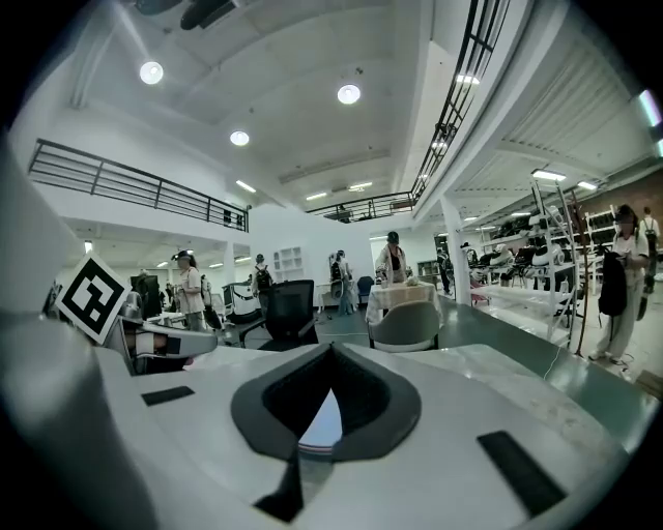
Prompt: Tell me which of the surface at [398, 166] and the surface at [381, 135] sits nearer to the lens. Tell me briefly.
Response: the surface at [381, 135]

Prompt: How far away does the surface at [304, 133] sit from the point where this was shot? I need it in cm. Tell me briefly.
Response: Looks like 427 cm.

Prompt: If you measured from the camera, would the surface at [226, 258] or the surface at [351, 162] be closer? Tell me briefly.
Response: the surface at [226, 258]

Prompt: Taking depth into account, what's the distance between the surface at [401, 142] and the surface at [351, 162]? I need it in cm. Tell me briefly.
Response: Around 229 cm.

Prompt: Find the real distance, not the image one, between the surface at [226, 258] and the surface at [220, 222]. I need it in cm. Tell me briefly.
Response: About 125 cm.

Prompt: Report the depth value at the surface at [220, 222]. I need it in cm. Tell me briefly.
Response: Close to 418 cm.

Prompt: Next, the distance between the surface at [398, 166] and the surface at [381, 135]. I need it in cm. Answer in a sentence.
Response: They're about 168 cm apart.

